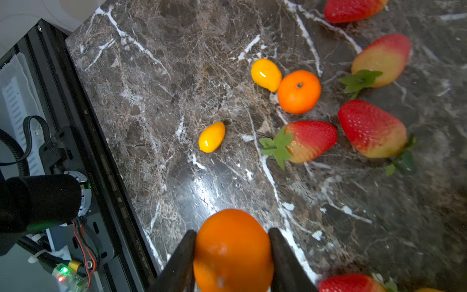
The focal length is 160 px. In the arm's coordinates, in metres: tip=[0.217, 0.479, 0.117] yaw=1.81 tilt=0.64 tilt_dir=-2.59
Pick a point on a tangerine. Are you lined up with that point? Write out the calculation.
Tangerine: pixel (232, 252)
Spot straight below the gripper: (231, 237)
Offset right in the picture ≈ 0.006 m
Offset up in the picture ≈ 0.003 m
Picture right, in the arm's axes = (cos(yaw), sin(yaw)) = (cos(1.81), sin(1.81)) = (-0.237, 0.972)
Picture up, in the arm's axes = (-sin(yaw), cos(yaw)) = (-0.972, -0.237)
Move = offset right × picture right + offset up × picture up = 0.006 × (-0.237, 0.972) + 0.003 × (-0.972, -0.237) = (-0.004, 0.005) m
Target = tip + move = (0.217, 0.479) + (-0.004, 0.005) = (0.213, 0.484) m
Length of the move = √((-0.004)² + 0.005²) = 0.006 m
Lined up (within 0.02 m)? 0.006 < 0.02, so yes
